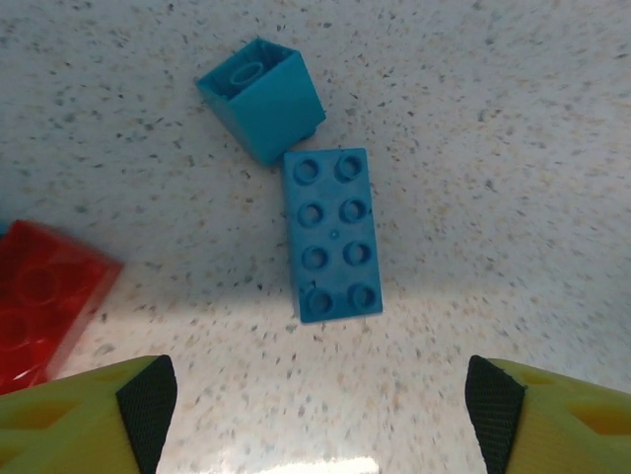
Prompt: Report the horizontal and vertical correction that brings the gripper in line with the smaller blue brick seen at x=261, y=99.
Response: Left: 21mm, up: 55mm

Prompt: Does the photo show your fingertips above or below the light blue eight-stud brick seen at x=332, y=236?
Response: Below

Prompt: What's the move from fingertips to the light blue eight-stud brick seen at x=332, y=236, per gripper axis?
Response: Right: 4mm, up: 8mm, forward: 59mm

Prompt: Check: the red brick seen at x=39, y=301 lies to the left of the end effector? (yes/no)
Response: Yes

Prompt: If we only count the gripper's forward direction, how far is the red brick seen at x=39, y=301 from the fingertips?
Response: 30mm

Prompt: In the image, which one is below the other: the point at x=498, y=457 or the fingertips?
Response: The point at x=498, y=457

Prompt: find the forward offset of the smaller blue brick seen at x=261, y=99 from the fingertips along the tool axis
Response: 69mm

